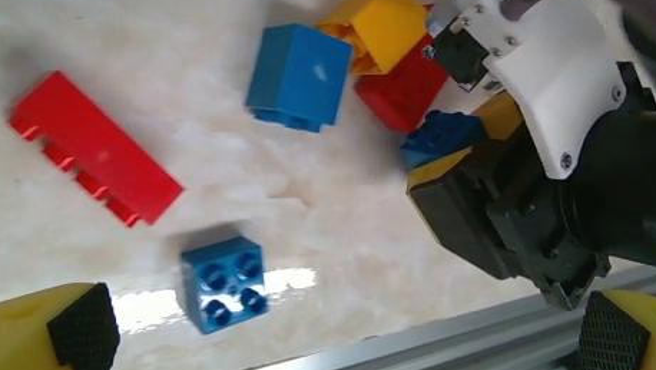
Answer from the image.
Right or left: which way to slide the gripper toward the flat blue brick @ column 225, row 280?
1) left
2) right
1
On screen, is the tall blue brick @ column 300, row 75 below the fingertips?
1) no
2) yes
1
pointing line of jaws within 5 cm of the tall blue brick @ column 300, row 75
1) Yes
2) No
1
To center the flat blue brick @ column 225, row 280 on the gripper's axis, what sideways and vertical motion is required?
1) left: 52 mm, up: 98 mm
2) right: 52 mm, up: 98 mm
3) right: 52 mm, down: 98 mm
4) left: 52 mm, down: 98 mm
4
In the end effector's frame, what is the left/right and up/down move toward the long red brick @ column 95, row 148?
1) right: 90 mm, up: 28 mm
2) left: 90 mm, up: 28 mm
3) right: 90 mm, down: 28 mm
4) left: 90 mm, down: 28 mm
4
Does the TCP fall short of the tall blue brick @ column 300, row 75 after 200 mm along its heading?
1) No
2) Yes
1
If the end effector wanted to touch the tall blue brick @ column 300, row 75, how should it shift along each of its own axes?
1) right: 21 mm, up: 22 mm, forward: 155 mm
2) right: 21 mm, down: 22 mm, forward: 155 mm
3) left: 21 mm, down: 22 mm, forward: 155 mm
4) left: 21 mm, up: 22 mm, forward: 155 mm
3
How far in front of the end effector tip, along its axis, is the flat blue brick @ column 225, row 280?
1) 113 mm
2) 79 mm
1
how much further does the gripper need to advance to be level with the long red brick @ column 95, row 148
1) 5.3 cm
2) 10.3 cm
2
